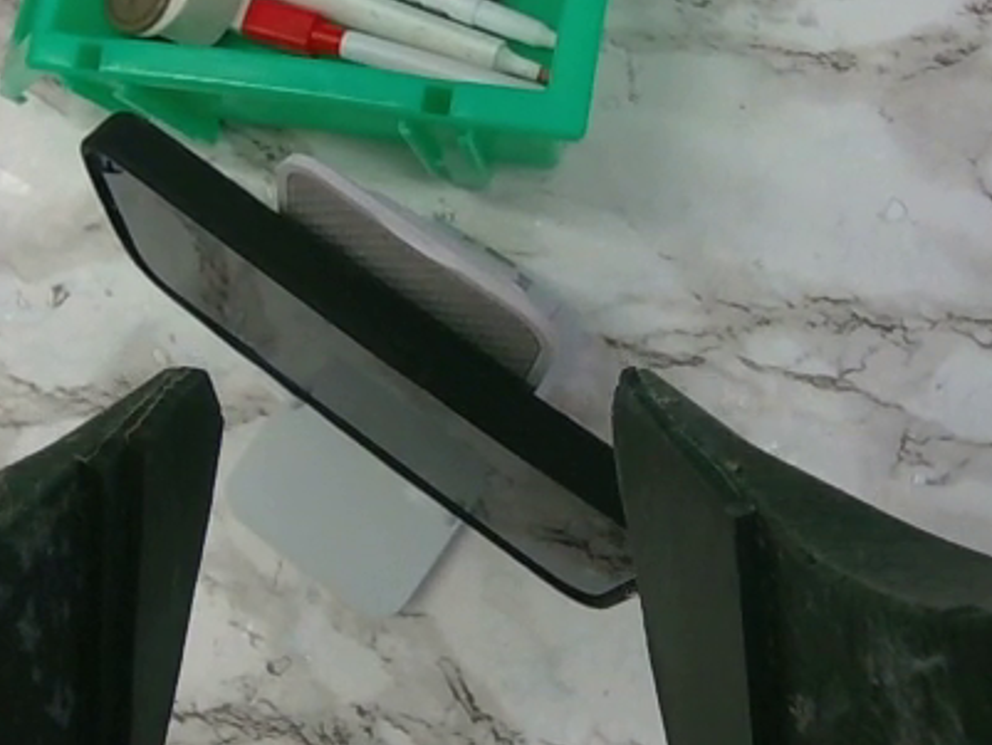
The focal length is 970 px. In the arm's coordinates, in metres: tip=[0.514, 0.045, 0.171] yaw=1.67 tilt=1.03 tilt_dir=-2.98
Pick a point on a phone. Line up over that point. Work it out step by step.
Phone: at (387, 374)
Going straight down, the gripper lands at: (440, 397)
Offset right in the image ≈ -0.012 m
Offset up in the image ≈ 0.005 m
Image right, in the arm's axes = (cos(yaw), sin(yaw)) = (cos(1.67), sin(1.67)) = (-0.099, 0.995)
Image up, in the arm's axes = (-sin(yaw), cos(yaw)) = (-0.995, -0.099)
Move = offset right * image right + offset up * image up = -0.012 * (-0.099, 0.995) + 0.005 * (-0.995, -0.099) = (-0.004, -0.012) m
Goal = tip + move = (0.514, 0.045) + (-0.004, -0.012) = (0.510, 0.033) m
Distance to move = sqrt((-0.004)^2 + (-0.012)^2) = 0.013 m
Lined up to begin with (within 0.02 m)? 0.013 < 0.02, so yes
